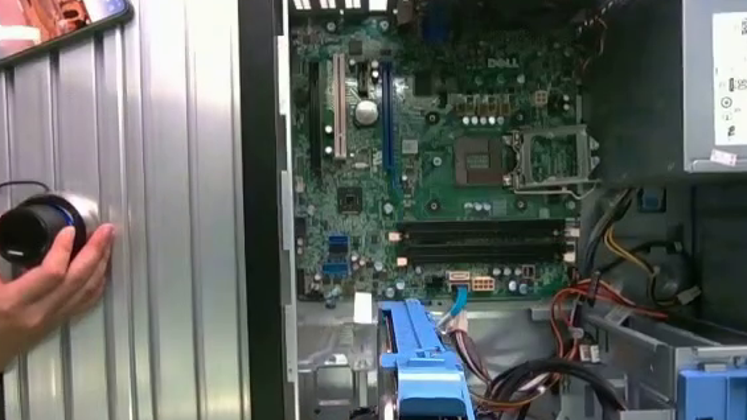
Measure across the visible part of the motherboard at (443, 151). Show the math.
True span ≈ 21.5 cm
Opposite edges: (443, 42), (443, 295)
Span in the image = 295 - 42 = 253 px
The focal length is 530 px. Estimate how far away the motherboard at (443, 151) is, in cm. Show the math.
Distance = focal length × true span / span in the image = 530 × 21.5 / 253 = 45.0 cm
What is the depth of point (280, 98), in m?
0.293
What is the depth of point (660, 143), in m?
0.334
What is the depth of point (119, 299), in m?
0.462
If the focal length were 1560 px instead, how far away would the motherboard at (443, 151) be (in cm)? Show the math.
Distance = focal length × true span / span in the image = 1560 × 21.5 / 253 = 132.6 cm
